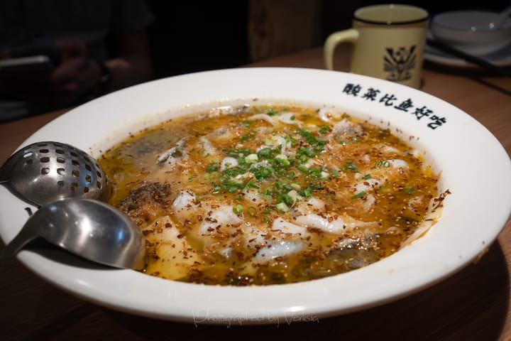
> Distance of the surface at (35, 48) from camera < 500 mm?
Nope
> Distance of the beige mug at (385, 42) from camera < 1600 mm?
Yep
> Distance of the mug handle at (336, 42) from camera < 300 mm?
Nope
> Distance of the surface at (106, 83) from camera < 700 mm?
Nope
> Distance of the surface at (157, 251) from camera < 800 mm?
Yep
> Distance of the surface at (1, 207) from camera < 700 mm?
Yep
